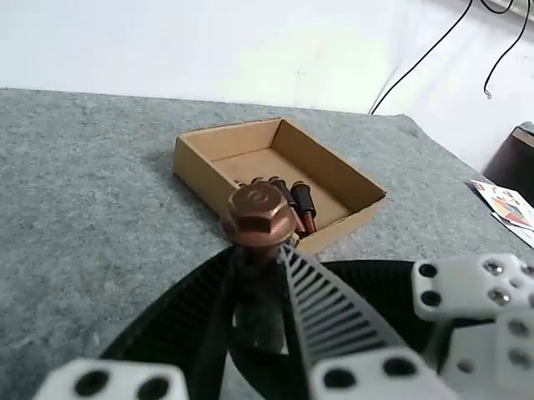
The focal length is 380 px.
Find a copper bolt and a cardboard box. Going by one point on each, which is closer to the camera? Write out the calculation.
Copper bolt: at (259, 220), depth ~ 11.0 cm
Cardboard box: at (244, 152), depth ~ 40.7 cm
Compare the depths: 11.0 < 40.7
Closer: copper bolt
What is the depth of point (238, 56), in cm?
52.9
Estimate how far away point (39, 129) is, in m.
0.322
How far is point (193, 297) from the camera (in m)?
0.106
